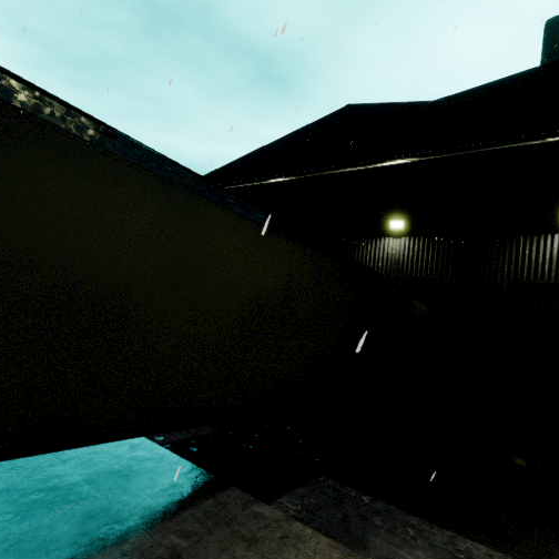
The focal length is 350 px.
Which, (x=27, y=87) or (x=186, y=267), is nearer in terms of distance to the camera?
(x=27, y=87)

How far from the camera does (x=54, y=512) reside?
12.8ft

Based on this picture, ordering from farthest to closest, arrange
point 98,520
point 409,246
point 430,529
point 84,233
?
point 409,246, point 430,529, point 98,520, point 84,233

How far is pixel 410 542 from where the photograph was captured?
4.59m

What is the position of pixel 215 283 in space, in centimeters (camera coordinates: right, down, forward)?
(-75, 5, 436)

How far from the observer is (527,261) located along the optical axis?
32.1ft

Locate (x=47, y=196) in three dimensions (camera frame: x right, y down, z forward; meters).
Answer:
(-1.84, -0.65, 3.00)

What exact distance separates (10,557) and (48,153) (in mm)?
3525

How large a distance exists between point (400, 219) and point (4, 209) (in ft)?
38.0

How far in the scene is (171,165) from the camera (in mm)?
3884

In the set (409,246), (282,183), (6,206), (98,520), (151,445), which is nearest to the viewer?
(6,206)

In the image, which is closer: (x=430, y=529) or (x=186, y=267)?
(x=186, y=267)

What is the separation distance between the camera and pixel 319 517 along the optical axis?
500 centimetres

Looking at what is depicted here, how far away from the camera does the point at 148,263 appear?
3.68m

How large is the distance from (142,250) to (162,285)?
420mm

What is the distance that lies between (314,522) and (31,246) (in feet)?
15.8

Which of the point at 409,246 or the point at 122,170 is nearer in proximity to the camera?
the point at 122,170

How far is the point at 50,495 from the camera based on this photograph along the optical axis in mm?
4222

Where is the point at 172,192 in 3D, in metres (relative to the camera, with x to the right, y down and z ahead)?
(-1.11, -0.91, 3.86)

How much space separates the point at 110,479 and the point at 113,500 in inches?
20.1

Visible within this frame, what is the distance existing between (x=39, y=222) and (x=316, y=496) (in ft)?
17.7

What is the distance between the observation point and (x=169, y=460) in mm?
5230

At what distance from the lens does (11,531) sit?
3580 mm
